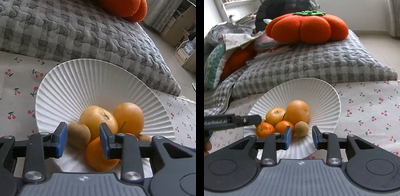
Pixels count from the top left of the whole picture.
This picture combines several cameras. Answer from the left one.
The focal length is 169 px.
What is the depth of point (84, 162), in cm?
16.7
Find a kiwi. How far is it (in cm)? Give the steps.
Location: (78, 135)
Endpoints: (78, 149), (79, 123)
Size in pixels = sqrt((79 - 78)**2 + (149 - 123)**2) = 26 px
Actual size ~ 2.8 cm
Distance from the camera = focal length * actual size / size in pixels = 169 * 2.8 / 26 = 18.2 cm
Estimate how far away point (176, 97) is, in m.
0.40
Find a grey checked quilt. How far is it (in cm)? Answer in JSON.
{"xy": [34, 24], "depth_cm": 25.5}
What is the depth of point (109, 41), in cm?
31.3
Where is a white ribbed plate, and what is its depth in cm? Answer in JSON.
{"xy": [88, 82], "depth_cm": 25.5}
